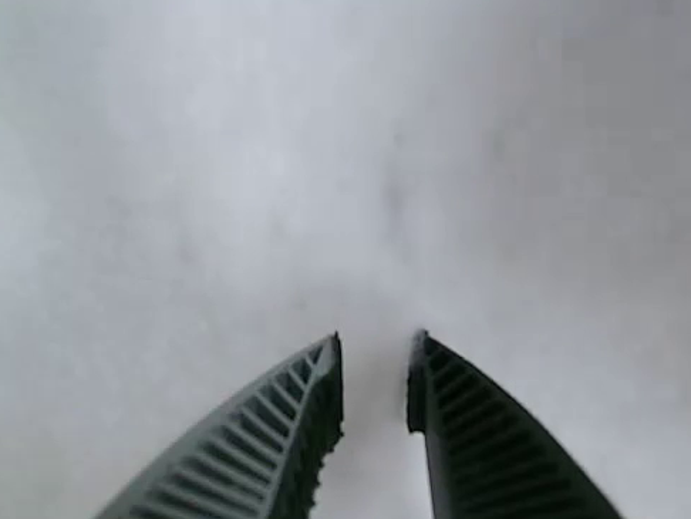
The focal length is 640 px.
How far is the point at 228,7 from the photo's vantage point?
0.15m

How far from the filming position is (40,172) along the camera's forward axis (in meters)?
0.16

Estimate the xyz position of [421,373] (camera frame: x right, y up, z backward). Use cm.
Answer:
(1.4, -2.1, -11.9)

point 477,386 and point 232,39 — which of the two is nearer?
point 477,386

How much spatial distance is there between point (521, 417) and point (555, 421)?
40 mm

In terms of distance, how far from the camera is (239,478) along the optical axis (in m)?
0.09

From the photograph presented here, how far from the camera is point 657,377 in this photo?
13.2cm

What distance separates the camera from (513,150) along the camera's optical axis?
0.459 ft

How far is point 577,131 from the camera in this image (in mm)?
137

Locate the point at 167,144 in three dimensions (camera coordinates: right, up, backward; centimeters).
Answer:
(-4.3, 2.8, -15.7)

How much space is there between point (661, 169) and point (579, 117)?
2.1 cm

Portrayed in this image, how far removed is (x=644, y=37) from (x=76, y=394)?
0.508 ft

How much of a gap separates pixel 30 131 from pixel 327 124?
7.6 cm

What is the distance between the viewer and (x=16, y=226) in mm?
165

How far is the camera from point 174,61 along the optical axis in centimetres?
15.7

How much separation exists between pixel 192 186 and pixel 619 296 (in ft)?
0.33

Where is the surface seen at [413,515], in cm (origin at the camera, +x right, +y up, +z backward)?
(1.5, -5.6, -14.2)

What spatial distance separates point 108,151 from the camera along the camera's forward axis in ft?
0.53

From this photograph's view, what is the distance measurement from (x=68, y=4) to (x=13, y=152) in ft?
0.13

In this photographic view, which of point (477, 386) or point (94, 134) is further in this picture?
point (94, 134)
